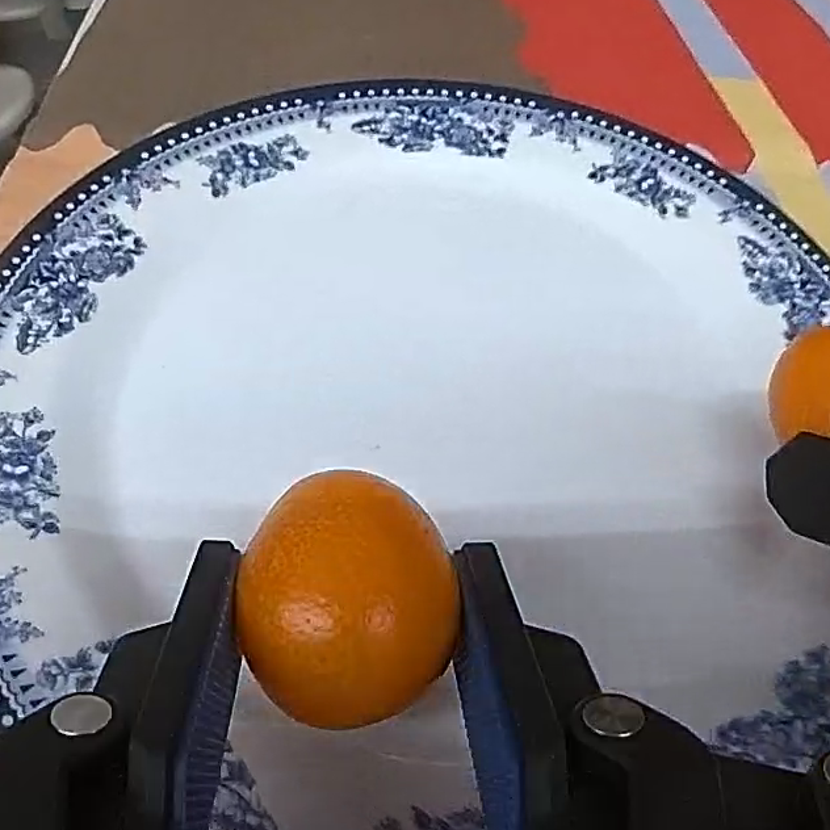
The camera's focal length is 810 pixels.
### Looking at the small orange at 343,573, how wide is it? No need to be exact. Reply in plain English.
A gripper closing on the small orange at 343,573 needs an opening of about 3 cm.

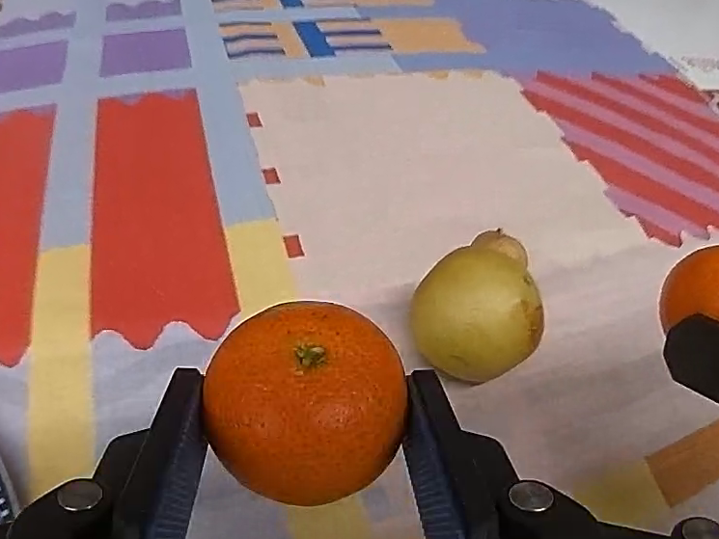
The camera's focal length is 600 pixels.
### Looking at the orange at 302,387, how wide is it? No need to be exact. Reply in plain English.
A gripper closing on the orange at 302,387 needs an opening of about 4 cm.

